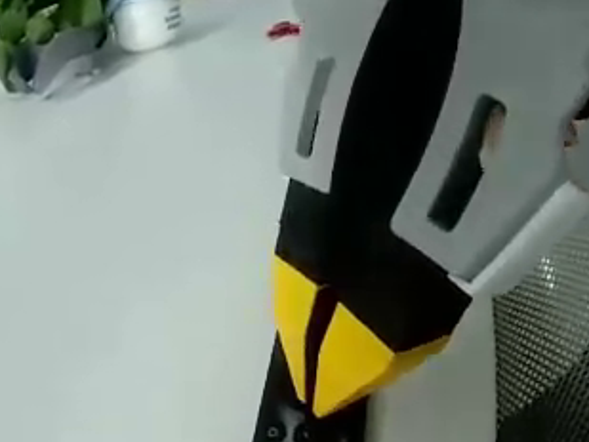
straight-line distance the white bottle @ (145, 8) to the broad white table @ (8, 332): 555 millimeters
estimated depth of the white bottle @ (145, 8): 552 millimeters
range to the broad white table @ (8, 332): 181 millimeters
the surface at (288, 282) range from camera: 123 millimeters
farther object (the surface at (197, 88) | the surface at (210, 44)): the surface at (210, 44)
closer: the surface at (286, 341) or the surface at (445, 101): the surface at (445, 101)
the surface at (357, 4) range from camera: 94 millimeters
